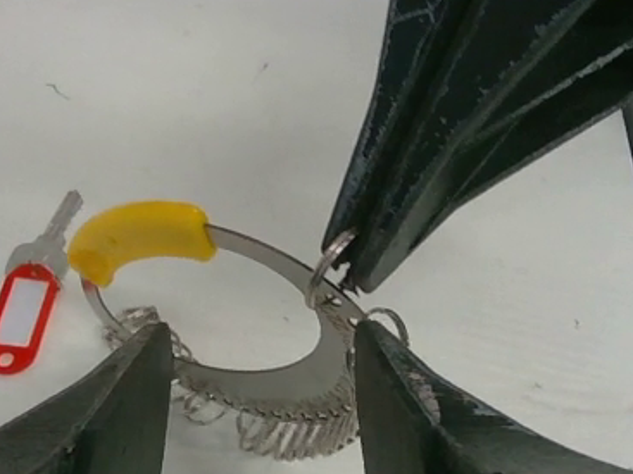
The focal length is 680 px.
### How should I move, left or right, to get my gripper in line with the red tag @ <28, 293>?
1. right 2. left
2.

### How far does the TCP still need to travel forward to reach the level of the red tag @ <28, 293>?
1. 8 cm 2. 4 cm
1.

